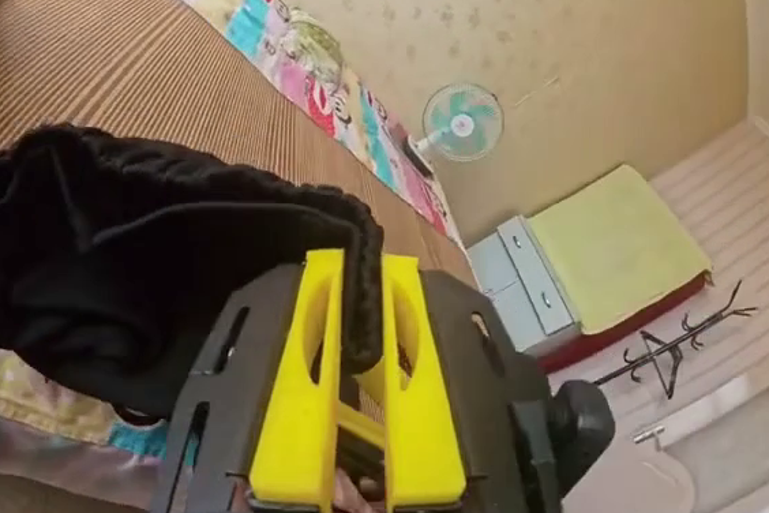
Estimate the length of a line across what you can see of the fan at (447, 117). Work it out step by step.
Physical span ≈ 36.3 cm
Edge pixels: (437, 92), (465, 161)
Span in the image = √((465 − 437)² + (161 − 92)²) = 74 px
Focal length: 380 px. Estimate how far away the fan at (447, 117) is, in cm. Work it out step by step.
Depth = focal length × physical span ÷ span in the image = 380 × 36.3 ÷ 74 = 186.4 cm
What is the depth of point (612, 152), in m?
2.36
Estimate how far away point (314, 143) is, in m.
1.02
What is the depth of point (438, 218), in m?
1.64
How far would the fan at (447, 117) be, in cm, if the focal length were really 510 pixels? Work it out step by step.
Depth = focal length × physical span ÷ span in the image = 510 × 36.3 ÷ 74 = 250.2 cm
